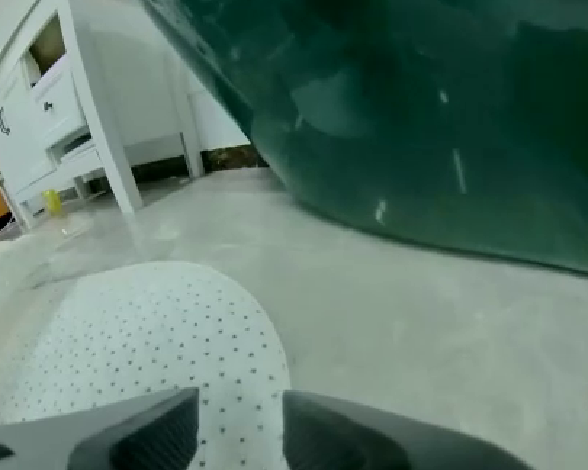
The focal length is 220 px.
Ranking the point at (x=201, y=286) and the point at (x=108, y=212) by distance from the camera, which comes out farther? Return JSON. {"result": "point at (x=108, y=212)"}
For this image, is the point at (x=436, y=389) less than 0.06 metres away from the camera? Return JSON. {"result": false}
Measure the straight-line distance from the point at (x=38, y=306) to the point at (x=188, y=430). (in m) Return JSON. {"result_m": 0.347}
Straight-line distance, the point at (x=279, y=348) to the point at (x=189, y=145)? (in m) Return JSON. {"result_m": 0.921}
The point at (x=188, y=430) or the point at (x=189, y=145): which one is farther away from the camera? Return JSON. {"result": "point at (x=189, y=145)"}
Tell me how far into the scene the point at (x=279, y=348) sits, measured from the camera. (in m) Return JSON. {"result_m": 0.155}
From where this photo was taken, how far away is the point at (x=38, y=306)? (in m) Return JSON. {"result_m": 0.175}
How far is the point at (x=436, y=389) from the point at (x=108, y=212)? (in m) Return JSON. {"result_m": 0.875}
